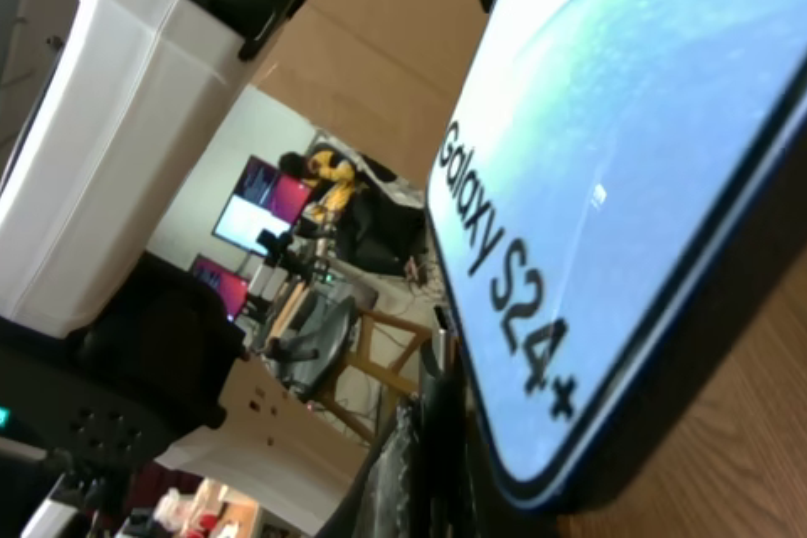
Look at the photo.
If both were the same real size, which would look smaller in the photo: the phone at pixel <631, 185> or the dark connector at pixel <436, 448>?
The dark connector.

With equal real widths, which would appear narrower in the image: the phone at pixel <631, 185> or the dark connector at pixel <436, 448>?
The dark connector.

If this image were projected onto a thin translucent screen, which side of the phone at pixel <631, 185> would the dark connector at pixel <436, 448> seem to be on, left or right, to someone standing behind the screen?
Right.

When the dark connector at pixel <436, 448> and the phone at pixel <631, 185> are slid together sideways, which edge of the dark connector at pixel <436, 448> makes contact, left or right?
Right.

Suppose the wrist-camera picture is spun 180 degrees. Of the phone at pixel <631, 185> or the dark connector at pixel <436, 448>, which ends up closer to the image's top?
The dark connector.

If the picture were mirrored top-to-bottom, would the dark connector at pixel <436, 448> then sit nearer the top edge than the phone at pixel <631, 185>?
Yes.

